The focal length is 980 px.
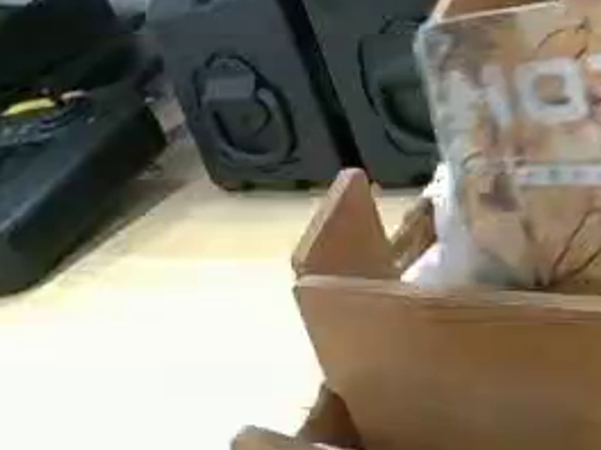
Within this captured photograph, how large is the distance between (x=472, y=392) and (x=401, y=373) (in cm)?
1.2

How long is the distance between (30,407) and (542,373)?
0.249 metres

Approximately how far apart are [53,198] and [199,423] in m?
0.197

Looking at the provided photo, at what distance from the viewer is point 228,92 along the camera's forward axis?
16.69 inches

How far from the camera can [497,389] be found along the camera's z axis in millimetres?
137

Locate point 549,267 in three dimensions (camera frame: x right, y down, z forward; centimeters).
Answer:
(3.3, 0.5, 13.6)

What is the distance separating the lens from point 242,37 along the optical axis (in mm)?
404

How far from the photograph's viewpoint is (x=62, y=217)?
45.8 cm

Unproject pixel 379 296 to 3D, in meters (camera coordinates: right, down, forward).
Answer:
(0.011, 0.010, 0.144)

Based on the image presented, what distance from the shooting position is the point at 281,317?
33.6 centimetres

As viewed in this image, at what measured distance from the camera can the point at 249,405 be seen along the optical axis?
0.959 feet

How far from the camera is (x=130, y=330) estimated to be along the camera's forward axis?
0.371 meters

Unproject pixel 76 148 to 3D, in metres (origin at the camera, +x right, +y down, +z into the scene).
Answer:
(-0.111, -0.038, 0.475)

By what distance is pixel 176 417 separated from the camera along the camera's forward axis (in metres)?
0.302

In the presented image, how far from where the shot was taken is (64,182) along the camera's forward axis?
0.460 m
